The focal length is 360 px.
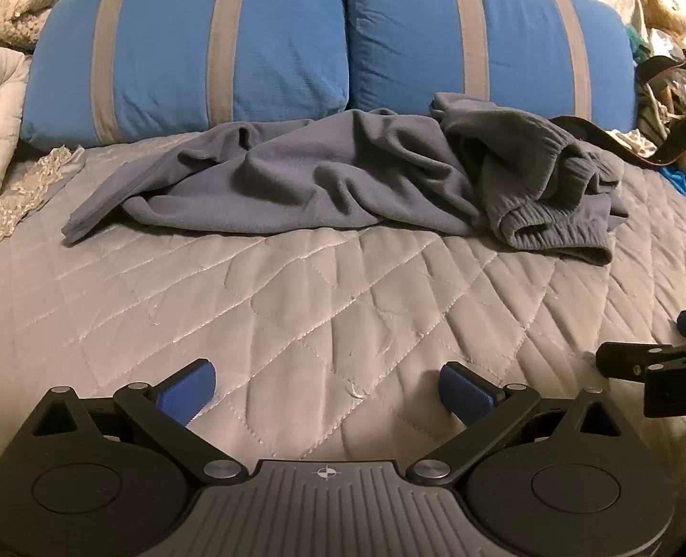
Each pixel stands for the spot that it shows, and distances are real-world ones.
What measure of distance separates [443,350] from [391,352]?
0.03 m

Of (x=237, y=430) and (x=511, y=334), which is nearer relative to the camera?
(x=237, y=430)

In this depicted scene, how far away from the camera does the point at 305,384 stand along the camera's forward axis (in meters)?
0.15

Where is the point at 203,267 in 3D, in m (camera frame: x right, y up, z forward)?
(-0.089, 0.007, 0.218)

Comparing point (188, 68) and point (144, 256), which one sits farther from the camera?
point (188, 68)

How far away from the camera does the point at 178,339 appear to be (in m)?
0.17

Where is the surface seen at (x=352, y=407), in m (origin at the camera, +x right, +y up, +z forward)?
(0.004, -0.053, 0.139)

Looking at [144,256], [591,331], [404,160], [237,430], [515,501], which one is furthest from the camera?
[404,160]

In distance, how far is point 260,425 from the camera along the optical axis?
129 millimetres

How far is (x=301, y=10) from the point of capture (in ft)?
1.27

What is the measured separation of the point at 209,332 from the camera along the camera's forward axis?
0.17 m

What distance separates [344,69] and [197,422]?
46.0 centimetres

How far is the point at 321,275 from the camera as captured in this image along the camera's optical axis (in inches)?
8.34

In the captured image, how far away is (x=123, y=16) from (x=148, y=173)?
0.31m

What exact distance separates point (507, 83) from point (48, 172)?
716 mm

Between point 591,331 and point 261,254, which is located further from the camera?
point 261,254

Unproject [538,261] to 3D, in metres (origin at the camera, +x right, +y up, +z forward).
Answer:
(0.142, 0.012, 0.229)

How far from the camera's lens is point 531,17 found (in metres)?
0.39

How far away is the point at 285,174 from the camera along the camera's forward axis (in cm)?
27.7

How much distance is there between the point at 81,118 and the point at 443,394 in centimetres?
53.4

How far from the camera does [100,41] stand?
1.060 ft

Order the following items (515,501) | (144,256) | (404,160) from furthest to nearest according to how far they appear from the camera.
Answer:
(404,160)
(144,256)
(515,501)

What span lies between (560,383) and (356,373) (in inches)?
3.98
